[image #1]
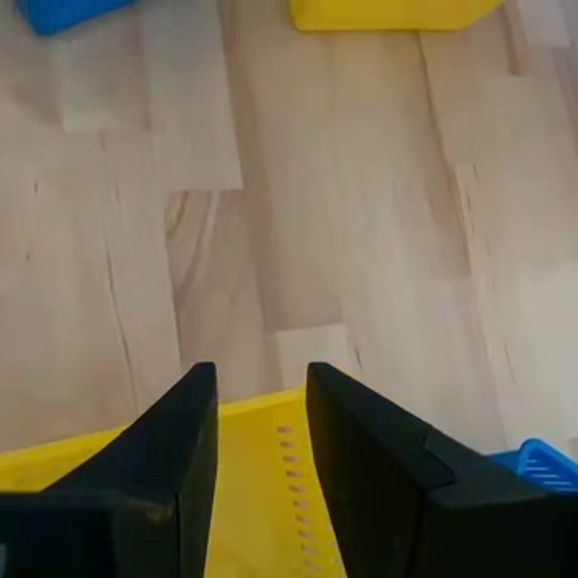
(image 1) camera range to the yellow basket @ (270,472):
0.253 meters
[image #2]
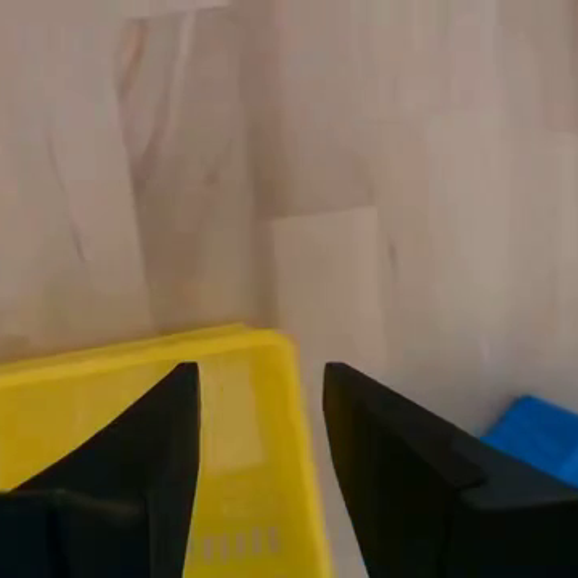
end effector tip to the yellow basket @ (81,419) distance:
0.134 meters
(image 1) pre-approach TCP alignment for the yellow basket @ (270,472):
right 0.014 meters, down 0.115 meters
